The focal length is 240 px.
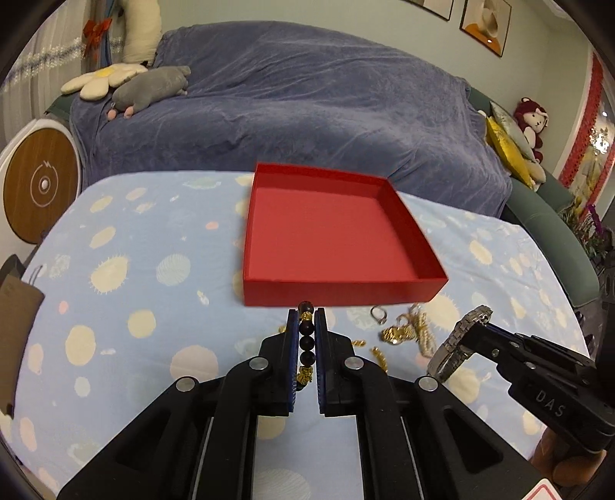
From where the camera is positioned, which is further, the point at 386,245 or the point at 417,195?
the point at 417,195

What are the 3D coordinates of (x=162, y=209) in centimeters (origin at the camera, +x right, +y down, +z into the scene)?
(-23.6, -8.1, 32.6)

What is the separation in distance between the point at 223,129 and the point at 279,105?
0.961ft

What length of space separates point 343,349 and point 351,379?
1.6 cm

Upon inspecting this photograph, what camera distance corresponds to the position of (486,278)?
0.345 m

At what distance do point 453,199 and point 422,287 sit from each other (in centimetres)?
91.2

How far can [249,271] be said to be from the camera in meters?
0.277

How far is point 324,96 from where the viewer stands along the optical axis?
3.172 ft

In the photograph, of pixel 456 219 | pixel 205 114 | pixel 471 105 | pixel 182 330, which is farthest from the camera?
pixel 471 105

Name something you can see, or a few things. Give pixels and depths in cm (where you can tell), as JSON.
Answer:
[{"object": "blue-grey throw", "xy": [308, 104], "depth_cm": 90.9}, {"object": "open red box", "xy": [334, 287], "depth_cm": 23.7}, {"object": "wooden disc", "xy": [40, 187]}, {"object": "silver watch", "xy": [454, 342], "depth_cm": 13.7}, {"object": "dark bead bracelet", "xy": [306, 346]}]

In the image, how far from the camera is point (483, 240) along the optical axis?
446mm

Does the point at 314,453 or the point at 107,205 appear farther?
the point at 107,205

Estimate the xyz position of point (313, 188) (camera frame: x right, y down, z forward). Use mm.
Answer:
(7, -126, 416)

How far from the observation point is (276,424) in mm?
171

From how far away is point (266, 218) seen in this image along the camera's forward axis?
0.348 metres

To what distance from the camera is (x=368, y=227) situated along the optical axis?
0.380m

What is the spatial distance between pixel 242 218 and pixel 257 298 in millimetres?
153

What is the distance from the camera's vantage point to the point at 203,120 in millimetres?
704
